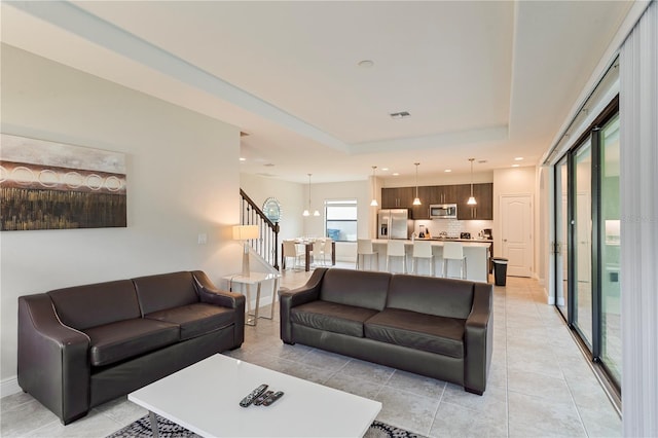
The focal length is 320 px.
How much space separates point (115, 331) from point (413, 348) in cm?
264

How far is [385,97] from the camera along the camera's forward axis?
13.5 feet

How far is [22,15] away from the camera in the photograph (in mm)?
2256

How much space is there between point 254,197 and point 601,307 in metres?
8.31

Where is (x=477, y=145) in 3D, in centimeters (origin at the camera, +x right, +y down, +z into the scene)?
(263, -130, 573)

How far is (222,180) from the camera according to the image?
4723mm

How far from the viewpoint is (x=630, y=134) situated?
1938 mm

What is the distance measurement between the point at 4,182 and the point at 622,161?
458 cm

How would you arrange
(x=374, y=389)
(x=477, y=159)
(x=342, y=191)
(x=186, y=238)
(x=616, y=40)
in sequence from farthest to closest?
(x=342, y=191)
(x=477, y=159)
(x=186, y=238)
(x=374, y=389)
(x=616, y=40)

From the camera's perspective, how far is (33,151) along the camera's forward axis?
2826 mm

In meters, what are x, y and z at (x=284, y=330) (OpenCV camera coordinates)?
(-0.53, 1.32, 3.84)

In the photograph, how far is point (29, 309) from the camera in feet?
8.64

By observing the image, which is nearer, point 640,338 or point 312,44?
point 640,338

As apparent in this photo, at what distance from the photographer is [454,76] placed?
355 cm

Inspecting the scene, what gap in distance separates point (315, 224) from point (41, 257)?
30.5ft

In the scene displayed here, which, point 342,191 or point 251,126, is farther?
point 342,191

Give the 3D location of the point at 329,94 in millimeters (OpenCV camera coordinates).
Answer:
(6, -1555, 4035)

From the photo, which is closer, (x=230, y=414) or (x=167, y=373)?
(x=230, y=414)

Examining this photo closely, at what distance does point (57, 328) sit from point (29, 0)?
7.81 ft

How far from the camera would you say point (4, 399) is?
264 centimetres

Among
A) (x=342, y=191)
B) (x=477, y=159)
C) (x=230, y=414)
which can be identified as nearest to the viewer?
(x=230, y=414)

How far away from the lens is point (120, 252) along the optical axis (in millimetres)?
3471

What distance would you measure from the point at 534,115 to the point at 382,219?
20.2 feet
